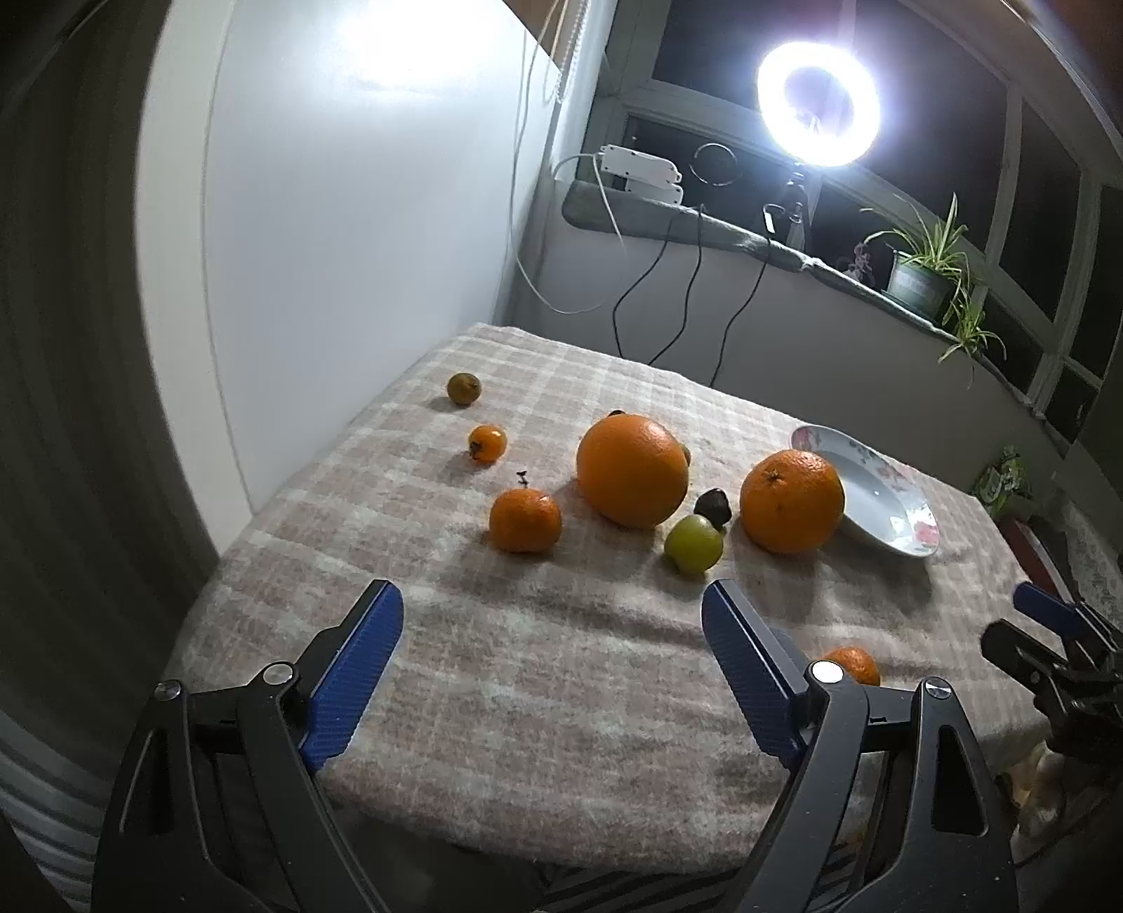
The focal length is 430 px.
Of the two upright gridlines in a rule-of-thirds overlay, which one, left or right, is more distant from the white floral plate @ (886, 508)?
Answer:
left
Which side edge, right or left, could the pot @ (902, 290) reach only after the longer sideways trip?
Answer:
left
